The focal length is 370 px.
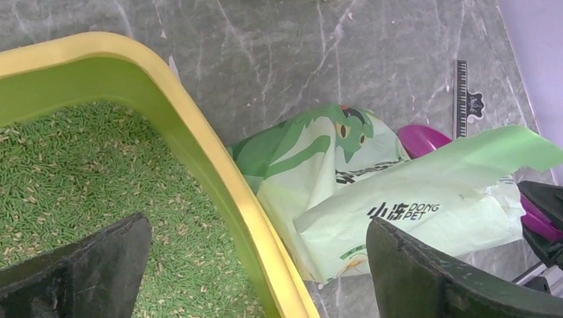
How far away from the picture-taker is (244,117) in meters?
0.427

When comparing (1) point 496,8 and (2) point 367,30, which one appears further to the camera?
(1) point 496,8

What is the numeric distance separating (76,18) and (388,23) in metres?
0.408

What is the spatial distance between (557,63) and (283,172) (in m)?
0.637

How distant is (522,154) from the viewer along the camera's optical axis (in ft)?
0.656

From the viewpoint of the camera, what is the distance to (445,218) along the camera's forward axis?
27.2 cm

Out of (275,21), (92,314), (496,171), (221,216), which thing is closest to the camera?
(92,314)

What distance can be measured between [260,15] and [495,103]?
430 millimetres

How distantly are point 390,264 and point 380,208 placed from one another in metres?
0.115

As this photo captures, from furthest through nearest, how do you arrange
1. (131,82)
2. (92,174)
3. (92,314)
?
(92,174), (131,82), (92,314)

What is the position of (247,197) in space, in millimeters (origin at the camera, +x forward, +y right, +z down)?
(263, -24, 27)

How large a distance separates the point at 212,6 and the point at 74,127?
0.681 feet

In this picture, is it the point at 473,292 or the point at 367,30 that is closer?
the point at 473,292

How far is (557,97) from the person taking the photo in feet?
2.265

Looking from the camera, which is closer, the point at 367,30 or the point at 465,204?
the point at 465,204

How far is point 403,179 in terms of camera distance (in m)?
0.208

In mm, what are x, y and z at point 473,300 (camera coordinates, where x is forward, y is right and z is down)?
(70, 36, 27)

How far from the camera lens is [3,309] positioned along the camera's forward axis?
65 mm

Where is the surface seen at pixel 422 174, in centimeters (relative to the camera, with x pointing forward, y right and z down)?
(20.7, 7.8, 0.9)

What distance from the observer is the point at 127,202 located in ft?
1.104

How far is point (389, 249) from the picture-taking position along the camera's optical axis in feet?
0.386

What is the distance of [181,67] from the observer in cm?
40.5

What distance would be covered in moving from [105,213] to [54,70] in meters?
0.142
